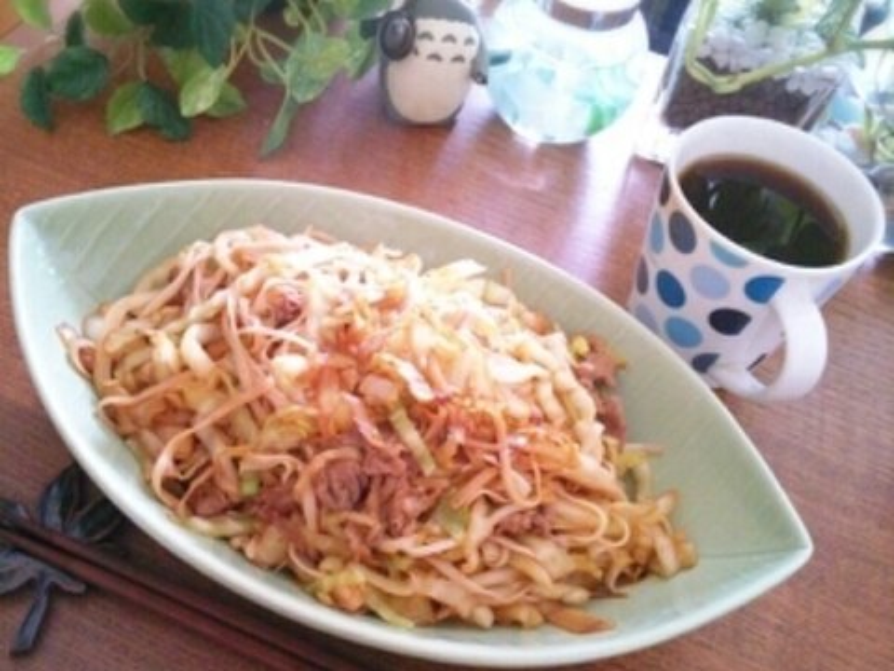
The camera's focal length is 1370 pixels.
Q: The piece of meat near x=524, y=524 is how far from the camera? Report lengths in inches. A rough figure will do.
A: 18 inches.
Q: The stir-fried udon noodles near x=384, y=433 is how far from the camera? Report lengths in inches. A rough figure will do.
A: 18 inches.
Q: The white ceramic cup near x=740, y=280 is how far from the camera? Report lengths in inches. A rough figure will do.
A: 19 inches.
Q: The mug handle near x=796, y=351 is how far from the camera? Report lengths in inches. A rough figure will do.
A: 18 inches.
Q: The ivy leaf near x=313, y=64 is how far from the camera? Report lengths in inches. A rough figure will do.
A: 23 inches.
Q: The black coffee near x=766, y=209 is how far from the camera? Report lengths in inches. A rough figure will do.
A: 20 inches.
